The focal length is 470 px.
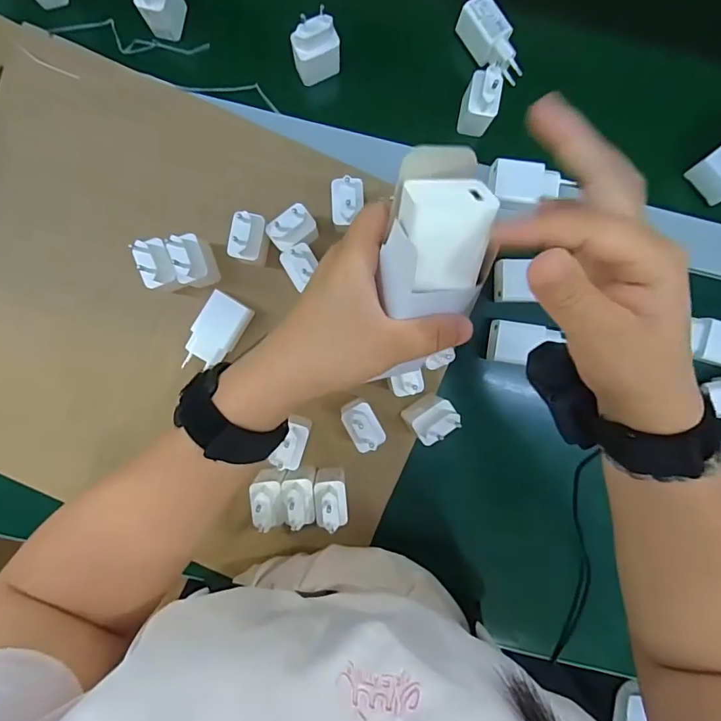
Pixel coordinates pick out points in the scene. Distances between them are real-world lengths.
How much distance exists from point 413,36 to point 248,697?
63.9 centimetres

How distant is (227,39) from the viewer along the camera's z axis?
0.497m

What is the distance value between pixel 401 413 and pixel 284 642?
26.7cm

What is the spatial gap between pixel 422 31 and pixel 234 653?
24.96 inches

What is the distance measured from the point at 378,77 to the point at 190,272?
35.2cm

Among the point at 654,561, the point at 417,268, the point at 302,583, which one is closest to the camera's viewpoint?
the point at 417,268

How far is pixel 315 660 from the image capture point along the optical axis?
206 millimetres

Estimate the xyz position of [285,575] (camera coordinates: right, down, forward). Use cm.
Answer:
(-5.8, 16.6, 37.1)

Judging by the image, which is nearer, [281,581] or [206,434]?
[206,434]

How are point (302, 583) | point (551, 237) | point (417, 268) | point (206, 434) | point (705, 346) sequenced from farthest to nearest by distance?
point (705, 346), point (302, 583), point (206, 434), point (417, 268), point (551, 237)

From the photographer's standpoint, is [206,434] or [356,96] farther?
[356,96]

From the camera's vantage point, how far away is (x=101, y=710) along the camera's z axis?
17.1cm

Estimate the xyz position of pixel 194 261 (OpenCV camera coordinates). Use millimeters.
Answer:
(-139, -83, 387)

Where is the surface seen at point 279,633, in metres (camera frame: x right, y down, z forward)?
(-0.037, 0.124, 0.220)

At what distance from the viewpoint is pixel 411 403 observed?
45.8 centimetres

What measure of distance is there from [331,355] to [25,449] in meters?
0.486

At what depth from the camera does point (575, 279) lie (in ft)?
0.608

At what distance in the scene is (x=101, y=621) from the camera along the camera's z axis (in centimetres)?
25.1

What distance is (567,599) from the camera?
1.559 ft

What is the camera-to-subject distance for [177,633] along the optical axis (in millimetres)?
210

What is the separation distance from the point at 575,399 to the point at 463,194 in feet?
0.462

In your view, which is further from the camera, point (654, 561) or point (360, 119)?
point (360, 119)

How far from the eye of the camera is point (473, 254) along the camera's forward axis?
0.217m
